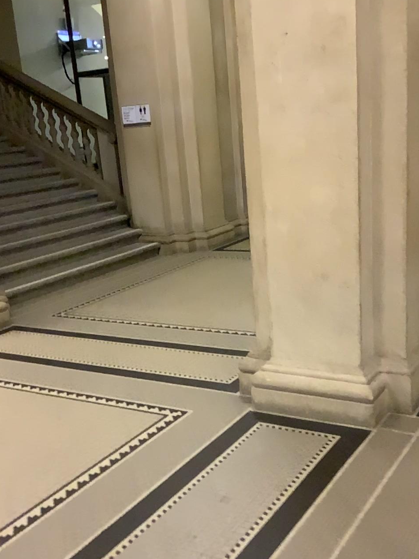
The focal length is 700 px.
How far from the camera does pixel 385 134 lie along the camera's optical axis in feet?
11.5

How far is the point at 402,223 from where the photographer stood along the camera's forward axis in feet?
12.1

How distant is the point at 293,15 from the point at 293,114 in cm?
45

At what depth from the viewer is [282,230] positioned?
3.68 m

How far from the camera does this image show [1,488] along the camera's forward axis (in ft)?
10.7

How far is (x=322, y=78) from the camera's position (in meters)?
3.41

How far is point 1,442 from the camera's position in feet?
12.3

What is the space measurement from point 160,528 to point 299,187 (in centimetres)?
179

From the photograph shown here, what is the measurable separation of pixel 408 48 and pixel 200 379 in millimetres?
2287

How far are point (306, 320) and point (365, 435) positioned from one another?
0.68 metres

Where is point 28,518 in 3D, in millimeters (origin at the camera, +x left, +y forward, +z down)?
(784, 2975, 1033)

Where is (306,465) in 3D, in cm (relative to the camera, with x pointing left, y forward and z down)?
(-45, 323, 87)

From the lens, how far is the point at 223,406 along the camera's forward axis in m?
4.07

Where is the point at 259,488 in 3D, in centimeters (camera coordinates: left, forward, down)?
(-22, 307, 93)

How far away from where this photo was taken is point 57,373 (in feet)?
15.6

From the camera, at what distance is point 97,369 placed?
477 centimetres
